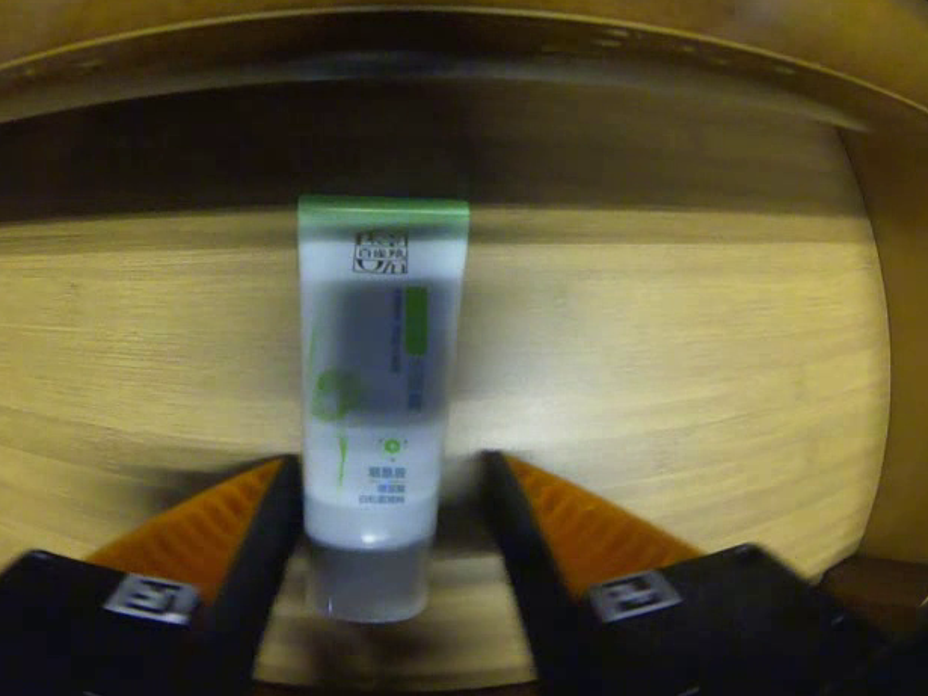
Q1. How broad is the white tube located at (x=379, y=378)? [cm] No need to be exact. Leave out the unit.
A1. 4

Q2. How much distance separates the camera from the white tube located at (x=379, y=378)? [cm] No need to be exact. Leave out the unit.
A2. 13

